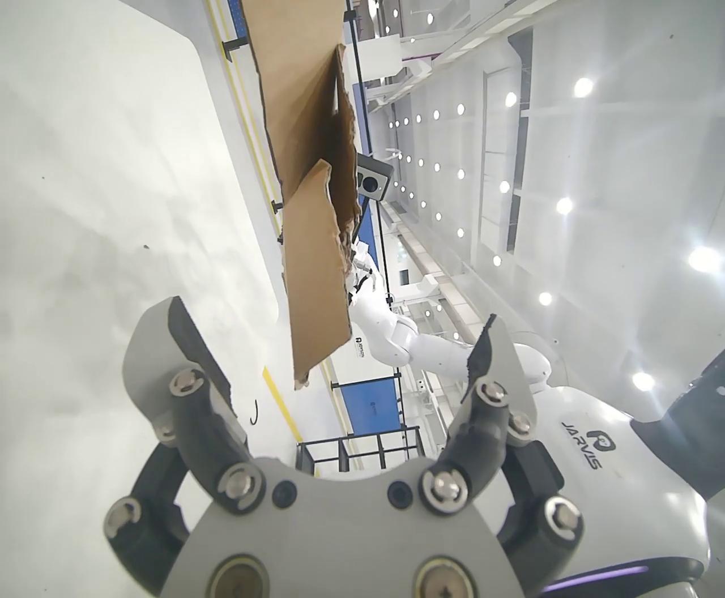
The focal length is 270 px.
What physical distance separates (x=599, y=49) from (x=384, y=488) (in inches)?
190.19

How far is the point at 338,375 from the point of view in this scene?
4015mm

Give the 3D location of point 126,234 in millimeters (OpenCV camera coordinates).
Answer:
(-222, -70, 264)

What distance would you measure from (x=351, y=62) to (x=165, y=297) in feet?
9.741

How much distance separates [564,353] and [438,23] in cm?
588.0

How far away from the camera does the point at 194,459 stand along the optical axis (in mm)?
67

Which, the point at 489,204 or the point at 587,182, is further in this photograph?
the point at 489,204

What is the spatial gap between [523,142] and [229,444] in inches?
217.35

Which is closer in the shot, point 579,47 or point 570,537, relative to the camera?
point 570,537

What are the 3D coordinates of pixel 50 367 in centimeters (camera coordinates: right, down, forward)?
(-20.6, 4.4, 17.3)

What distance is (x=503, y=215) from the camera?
4830mm

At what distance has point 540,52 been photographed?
3.338m

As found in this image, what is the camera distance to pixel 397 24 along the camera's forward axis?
4537 millimetres

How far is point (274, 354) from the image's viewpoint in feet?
7.380

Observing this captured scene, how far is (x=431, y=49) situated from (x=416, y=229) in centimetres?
359.9

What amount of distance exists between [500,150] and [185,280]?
569.8cm

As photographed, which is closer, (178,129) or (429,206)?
(178,129)

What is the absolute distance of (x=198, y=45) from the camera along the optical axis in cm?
177.6

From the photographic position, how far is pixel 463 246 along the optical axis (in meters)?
6.197

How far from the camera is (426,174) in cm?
662.8

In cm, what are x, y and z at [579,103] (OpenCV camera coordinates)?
(289.3, -248.6, 308.5)

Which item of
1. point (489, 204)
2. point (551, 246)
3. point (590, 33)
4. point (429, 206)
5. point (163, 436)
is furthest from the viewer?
point (429, 206)

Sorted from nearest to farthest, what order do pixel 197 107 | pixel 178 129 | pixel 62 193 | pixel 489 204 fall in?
1. pixel 62 193
2. pixel 178 129
3. pixel 197 107
4. pixel 489 204
